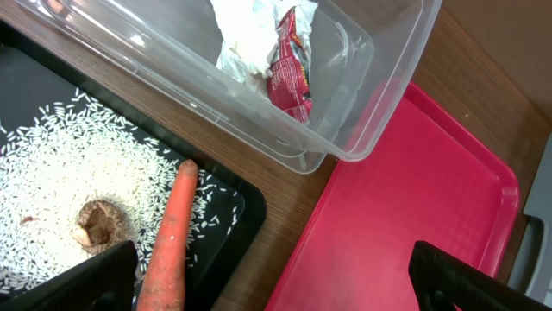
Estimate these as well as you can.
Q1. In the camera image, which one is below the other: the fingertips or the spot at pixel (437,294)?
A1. The spot at pixel (437,294) appears below the fingertips in the camera image.

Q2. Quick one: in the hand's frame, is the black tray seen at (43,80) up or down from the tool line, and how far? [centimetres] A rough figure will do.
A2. The up/down offset of the black tray seen at (43,80) from the tool axis, in the tool frame, is 3 cm up.

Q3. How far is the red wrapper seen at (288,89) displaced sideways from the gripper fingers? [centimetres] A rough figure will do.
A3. The left-right offset of the red wrapper seen at (288,89) with respect to the end effector is 1 cm right.

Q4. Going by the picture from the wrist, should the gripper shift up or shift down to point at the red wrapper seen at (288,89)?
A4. To point right at the red wrapper seen at (288,89), the image-frame shift for the gripper is up.

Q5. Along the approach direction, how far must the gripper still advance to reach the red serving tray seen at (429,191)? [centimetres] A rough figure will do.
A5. The remaining forward travel before the fingers are even with the red serving tray seen at (429,191) is 24 cm.

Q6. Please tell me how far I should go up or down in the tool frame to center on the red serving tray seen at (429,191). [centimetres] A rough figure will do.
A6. The TCP, moving up or down in the gripper's frame to center on the red serving tray seen at (429,191), needs to go 13 cm down.

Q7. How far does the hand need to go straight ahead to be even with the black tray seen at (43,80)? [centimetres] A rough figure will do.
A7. The axial distance from the jaws to the black tray seen at (43,80) is 16 cm.

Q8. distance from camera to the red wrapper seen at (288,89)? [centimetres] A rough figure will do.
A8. The red wrapper seen at (288,89) has a depth from the camera of 25 cm.

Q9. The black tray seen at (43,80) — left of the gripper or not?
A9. yes

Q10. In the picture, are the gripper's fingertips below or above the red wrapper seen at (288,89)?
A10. In the picture, the gripper's fingertips are below the red wrapper seen at (288,89).

